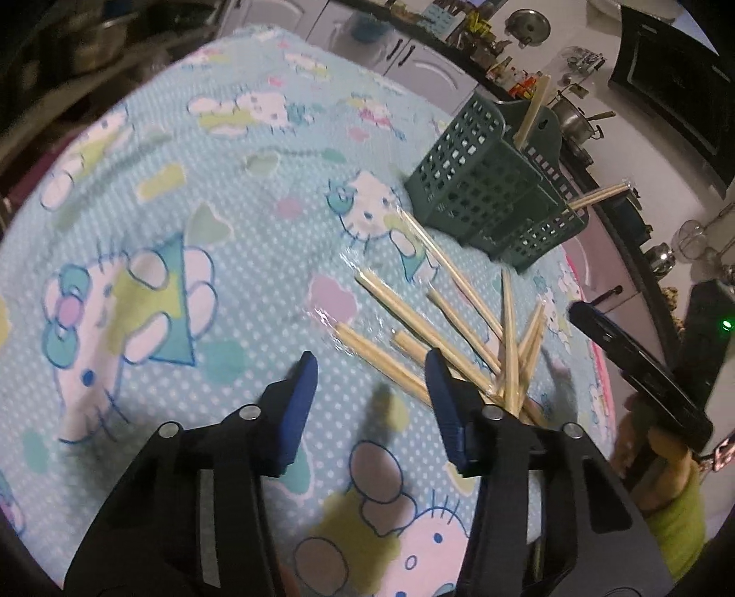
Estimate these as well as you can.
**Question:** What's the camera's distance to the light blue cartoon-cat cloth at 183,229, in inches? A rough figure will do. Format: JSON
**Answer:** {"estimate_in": 5}

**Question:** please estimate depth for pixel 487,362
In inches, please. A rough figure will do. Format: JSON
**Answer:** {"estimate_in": 8}

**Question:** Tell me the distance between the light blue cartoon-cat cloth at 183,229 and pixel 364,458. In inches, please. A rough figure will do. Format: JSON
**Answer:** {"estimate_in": 6}

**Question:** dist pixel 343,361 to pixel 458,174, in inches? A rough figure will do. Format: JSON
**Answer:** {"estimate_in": 6}

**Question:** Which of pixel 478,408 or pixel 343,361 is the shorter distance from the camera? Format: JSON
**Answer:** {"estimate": "pixel 478,408"}

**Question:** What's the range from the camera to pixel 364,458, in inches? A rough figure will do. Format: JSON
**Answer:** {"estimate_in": 5}

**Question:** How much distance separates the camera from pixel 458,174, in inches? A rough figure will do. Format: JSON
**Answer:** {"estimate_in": 8}

